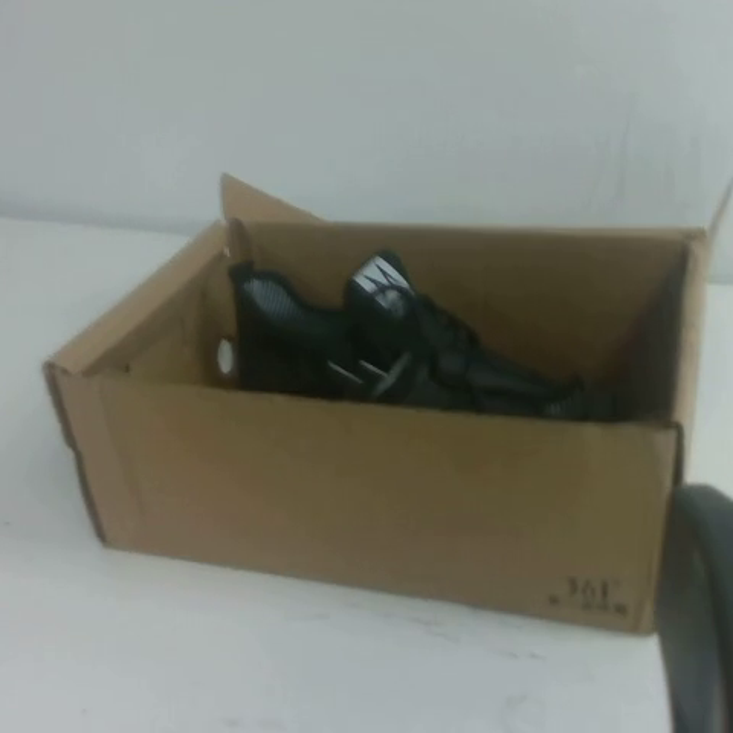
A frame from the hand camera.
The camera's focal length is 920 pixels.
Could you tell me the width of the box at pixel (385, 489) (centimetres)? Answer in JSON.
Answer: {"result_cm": 32}
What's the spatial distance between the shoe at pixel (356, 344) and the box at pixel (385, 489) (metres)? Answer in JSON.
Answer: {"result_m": 0.15}
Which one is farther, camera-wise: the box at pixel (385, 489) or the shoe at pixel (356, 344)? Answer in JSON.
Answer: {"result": "shoe"}
